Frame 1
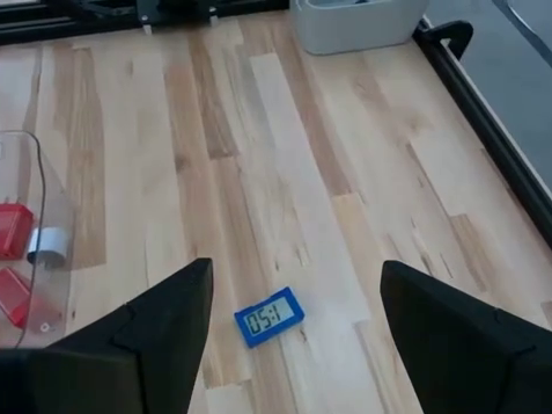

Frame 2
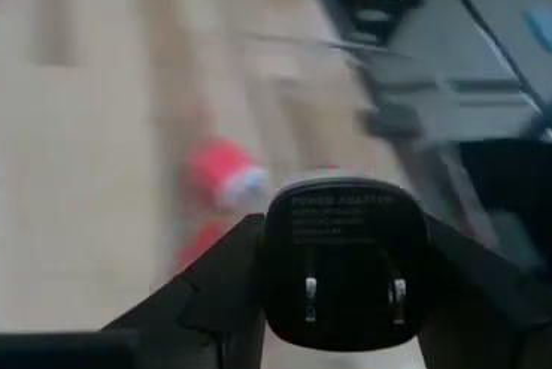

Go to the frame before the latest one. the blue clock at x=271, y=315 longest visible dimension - 6.3 centimeters.
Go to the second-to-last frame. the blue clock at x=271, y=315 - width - 3.5 centimeters.
